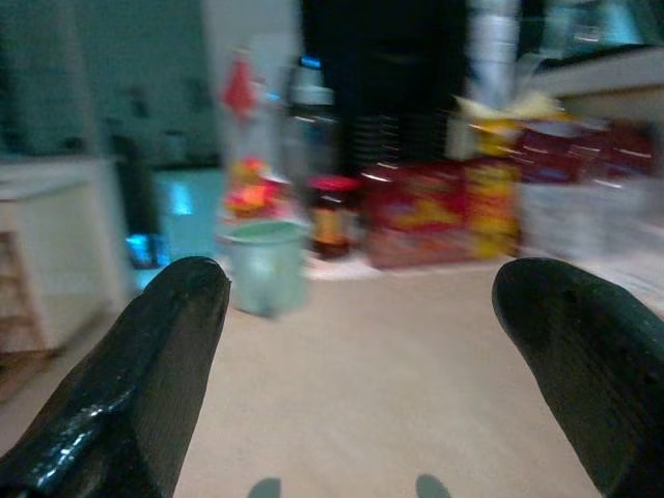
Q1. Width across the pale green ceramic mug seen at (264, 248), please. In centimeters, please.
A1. Roughly 7.0 centimeters.

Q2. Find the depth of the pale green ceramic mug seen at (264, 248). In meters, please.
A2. Roughly 0.400 meters.

